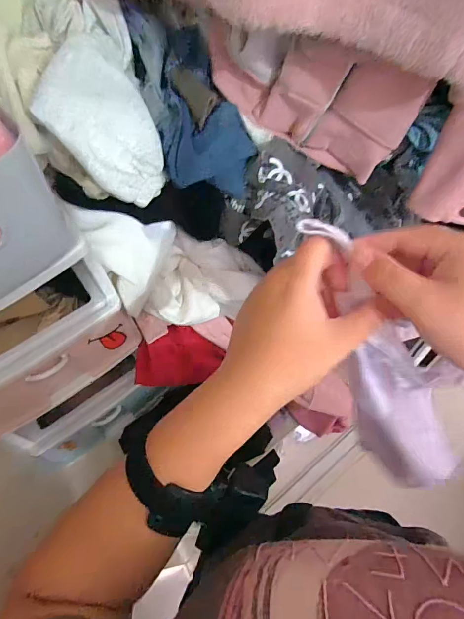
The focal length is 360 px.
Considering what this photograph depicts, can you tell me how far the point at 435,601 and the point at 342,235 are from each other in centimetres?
22.5

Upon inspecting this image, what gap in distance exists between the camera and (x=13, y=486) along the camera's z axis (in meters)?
0.536

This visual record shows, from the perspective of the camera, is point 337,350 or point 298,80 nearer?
point 337,350

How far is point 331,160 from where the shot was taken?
1.593 feet

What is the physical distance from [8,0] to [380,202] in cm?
57.6

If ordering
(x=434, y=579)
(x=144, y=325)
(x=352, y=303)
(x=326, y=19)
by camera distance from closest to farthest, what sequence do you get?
(x=434, y=579)
(x=352, y=303)
(x=326, y=19)
(x=144, y=325)

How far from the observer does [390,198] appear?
52.6cm

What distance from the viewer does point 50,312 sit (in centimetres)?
46.8

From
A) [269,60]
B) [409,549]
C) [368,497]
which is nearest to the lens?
[409,549]

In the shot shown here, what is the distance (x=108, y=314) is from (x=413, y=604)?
408 mm

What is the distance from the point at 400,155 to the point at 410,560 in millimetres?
584

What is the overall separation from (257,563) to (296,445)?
1.000 metres

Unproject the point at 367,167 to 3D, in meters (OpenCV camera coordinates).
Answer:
(0.176, -0.186, 0.468)

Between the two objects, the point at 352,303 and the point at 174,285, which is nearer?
the point at 352,303

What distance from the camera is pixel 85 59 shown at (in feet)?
1.374

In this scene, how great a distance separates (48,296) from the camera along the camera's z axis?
18.56 inches

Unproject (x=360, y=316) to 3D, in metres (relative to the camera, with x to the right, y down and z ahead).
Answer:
(0.090, 0.005, 0.250)

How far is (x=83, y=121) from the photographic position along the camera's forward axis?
1.325ft

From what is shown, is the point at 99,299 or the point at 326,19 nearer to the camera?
the point at 326,19

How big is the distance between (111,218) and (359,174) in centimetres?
33.2

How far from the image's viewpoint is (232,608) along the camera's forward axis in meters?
0.196

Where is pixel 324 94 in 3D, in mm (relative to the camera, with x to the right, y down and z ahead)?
(108, -254, 422)

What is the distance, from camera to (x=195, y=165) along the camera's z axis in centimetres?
45.7
